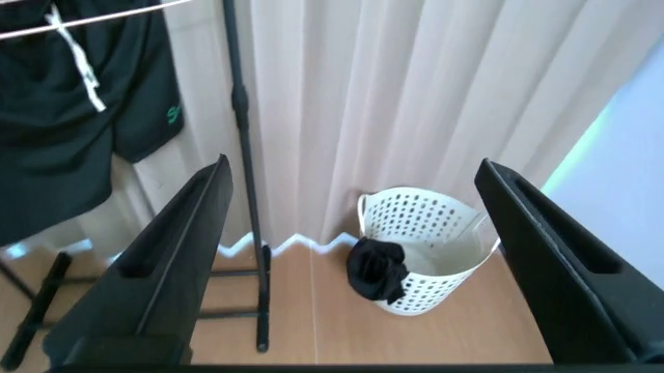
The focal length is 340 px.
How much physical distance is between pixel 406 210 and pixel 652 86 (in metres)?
0.780

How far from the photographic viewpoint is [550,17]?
768 mm

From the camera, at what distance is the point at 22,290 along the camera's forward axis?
104.6cm

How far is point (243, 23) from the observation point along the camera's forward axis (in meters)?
0.718

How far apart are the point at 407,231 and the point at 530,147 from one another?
21.35 inches

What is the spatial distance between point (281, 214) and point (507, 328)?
0.927 meters

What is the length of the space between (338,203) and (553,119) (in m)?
0.731

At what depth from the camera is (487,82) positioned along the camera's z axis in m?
0.890

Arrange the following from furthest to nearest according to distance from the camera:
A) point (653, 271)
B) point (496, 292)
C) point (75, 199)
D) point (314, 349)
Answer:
point (496, 292) → point (314, 349) → point (653, 271) → point (75, 199)

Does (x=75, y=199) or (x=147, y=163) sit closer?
(x=75, y=199)

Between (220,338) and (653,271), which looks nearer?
(653,271)

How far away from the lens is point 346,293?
125.4cm

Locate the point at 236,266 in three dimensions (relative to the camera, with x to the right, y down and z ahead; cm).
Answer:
(-36.5, 31.8, 129.4)

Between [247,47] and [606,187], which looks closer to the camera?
[247,47]

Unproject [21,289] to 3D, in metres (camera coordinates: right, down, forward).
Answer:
(-0.976, 0.333, 1.040)

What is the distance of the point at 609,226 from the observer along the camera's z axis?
972 mm

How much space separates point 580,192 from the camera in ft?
3.520

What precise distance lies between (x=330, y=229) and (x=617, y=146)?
3.100 feet

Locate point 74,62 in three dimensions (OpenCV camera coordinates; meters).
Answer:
(-0.455, -0.217, 0.587)

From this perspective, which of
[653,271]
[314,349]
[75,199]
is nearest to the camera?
[75,199]

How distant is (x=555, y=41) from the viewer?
2.671 feet

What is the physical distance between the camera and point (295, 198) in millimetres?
1235

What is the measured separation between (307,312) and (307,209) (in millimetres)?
370
